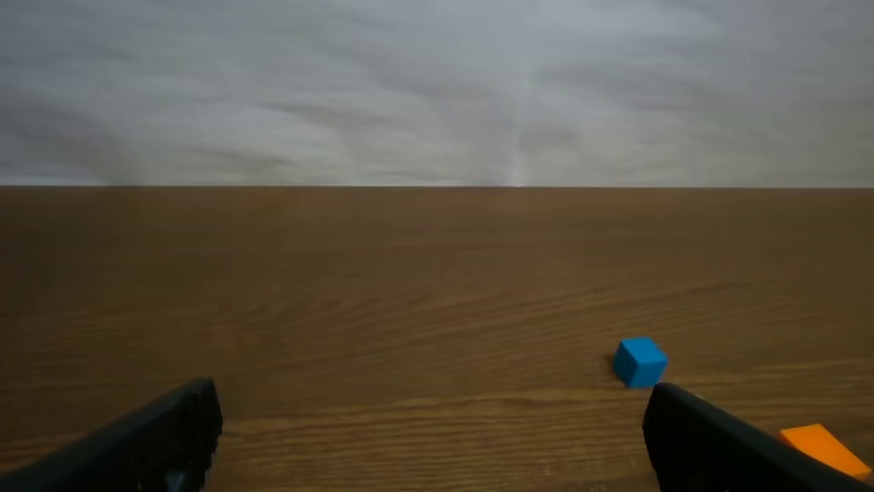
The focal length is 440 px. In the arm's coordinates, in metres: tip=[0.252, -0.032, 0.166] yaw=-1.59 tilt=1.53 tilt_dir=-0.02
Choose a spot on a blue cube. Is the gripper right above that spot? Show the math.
Blue cube: at (641, 361)
Spot straight below the gripper: below the image
Error right in the image ~ 0.161 m
Error up in the image ~ 0.192 m
Image right, in the arm's axes = (cos(yaw), sin(yaw)) = (cos(-1.59), sin(-1.59)) = (-0.019, -1.000)
Image up, in the arm's axes = (-sin(yaw), cos(yaw)) = (1.000, -0.019)
Move = error right * image right + error up * image up = 0.161 * (-0.019, -1.000) + 0.192 * (1.000, -0.019) = (0.189, -0.165) m
Target = tip + move = (0.252, -0.032) + (0.189, -0.165) = (0.441, -0.197) m
Length of the move = sqrt(0.189**2 + (-0.165)**2) = 0.251 m
Lined up (within 0.02 m)? 0.251 >= 0.02, so no
